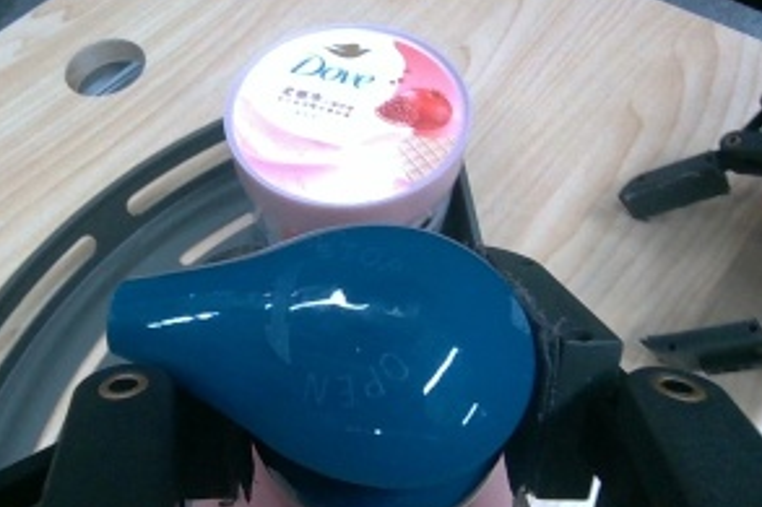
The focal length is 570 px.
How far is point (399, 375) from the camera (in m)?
0.072
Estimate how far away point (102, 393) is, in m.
0.071
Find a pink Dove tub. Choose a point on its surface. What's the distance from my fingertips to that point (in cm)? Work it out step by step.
Where the fingertips would meet: pixel (363, 311), depth ≈ 11.4 cm
Pink Dove tub: pixel (349, 118), depth ≈ 21.7 cm
Forward = object depth − fingertip depth = 21.7 − 11.4 = 10.3 cm
Right of the fingertips ≈ 0.4 cm
Down from the fingertips ≈ -6.7 cm
Distance = √(forward² + right² + down²) = √(10.3² + 0.4² + (-6.7)²) = 12.3 cm
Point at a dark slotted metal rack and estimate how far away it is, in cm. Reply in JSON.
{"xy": [24, 313], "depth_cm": 25.5}
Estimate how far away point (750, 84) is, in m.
0.309
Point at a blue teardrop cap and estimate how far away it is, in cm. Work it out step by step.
Pixel: (336, 352)
Edge pixels: (256, 438), (420, 232)
Span in the image = √((420 − 256)² + (438 − 232)²) = 263 px
Actual span ≈ 3.7 cm
Distance = focal length × actual span ÷ span in the image = 570 × 3.7 ÷ 263 = 8.0 cm
